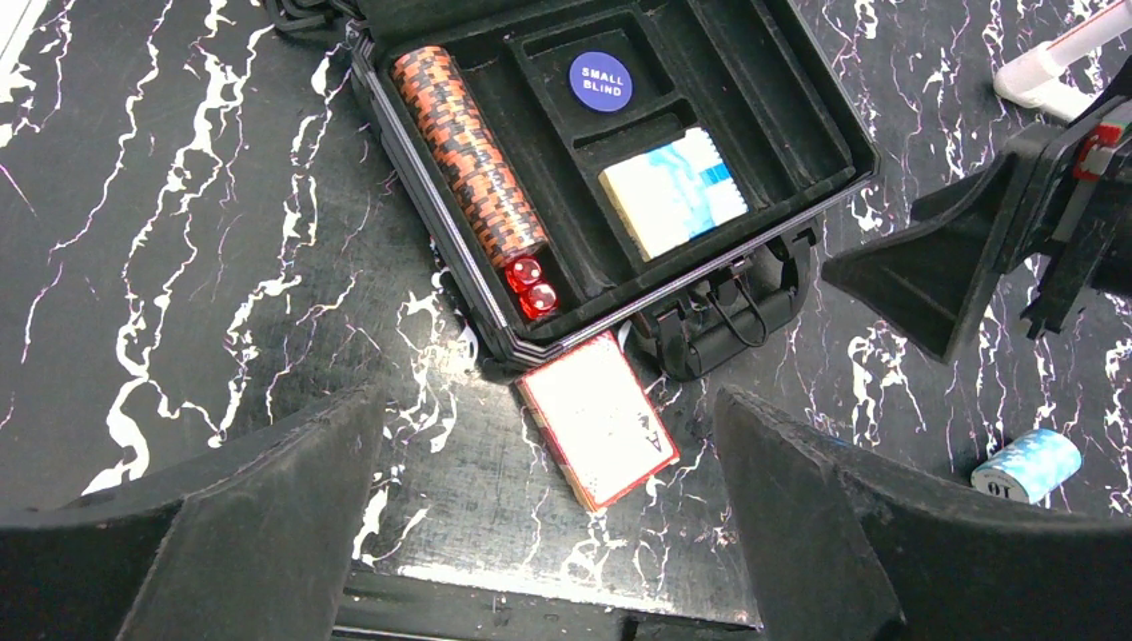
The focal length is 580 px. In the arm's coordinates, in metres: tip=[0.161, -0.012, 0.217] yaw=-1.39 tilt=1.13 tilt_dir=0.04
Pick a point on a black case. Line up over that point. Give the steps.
Black case: at (721, 56)
Where the gripper would land: (447, 431)
Gap right in the picture: about 0.185 m
Gap up in the picture: about 0.275 m
Picture right, in the arm's axes = (cos(yaw), sin(yaw)) = (cos(-1.39), sin(-1.39)) = (0.180, -0.984)
Picture up, in the arm's axes = (-sin(yaw), cos(yaw)) = (0.984, 0.180)
Move = gap right * picture right + gap up * picture up = 0.185 * (0.180, -0.984) + 0.275 * (0.984, 0.180) = (0.304, -0.133) m
New position = tip + move = (0.161, -0.012) + (0.304, -0.133) = (0.465, -0.145) m
Distance to move = sqrt(0.304^2 + (-0.133)^2) = 0.332 m
Lined up before moving (within 0.02 m)? 0.332 >= 0.02, so no
